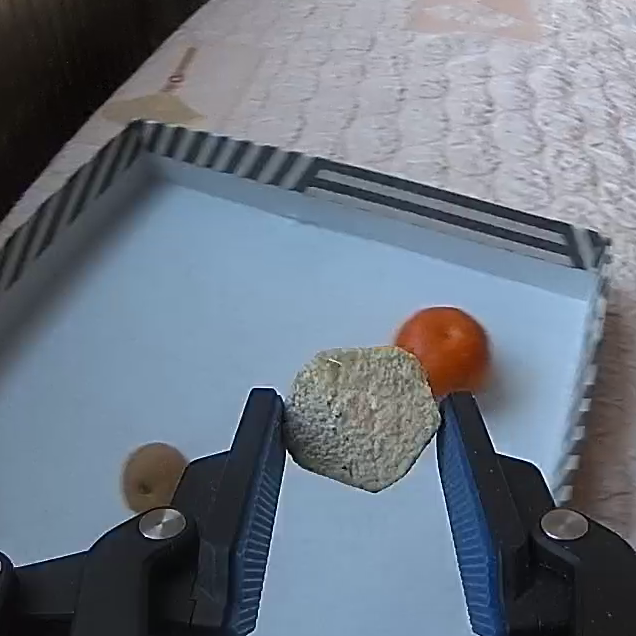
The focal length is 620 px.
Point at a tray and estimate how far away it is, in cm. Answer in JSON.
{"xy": [191, 267], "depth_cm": 26.1}
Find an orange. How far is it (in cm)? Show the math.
Position in the image: (446, 339)
Edges: (419, 311), (479, 387)
Apparent size = √((479 - 419)² + (387 - 311)²) = 97 px
Actual size ≈ 3.3 cm
Depth = focal length × actual size / apparent size = 620 × 3.3 / 97 = 21.1 cm
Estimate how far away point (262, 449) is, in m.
0.099
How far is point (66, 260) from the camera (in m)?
0.253
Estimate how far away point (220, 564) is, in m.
0.074
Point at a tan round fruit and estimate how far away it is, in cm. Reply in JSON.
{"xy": [152, 470], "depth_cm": 17.4}
